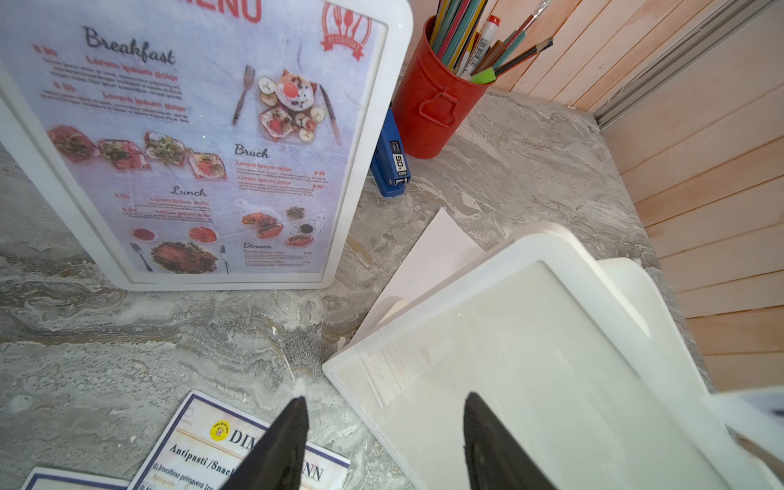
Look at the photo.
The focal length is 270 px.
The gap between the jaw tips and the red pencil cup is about 29 centimeters.
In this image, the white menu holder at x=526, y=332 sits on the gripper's right.
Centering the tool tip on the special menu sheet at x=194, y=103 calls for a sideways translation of 8 centimeters to the left.
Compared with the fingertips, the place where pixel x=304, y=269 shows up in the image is higher.
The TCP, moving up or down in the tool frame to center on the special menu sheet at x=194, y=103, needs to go 9 centimeters up.
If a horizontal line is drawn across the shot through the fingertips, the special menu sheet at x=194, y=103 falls above it.
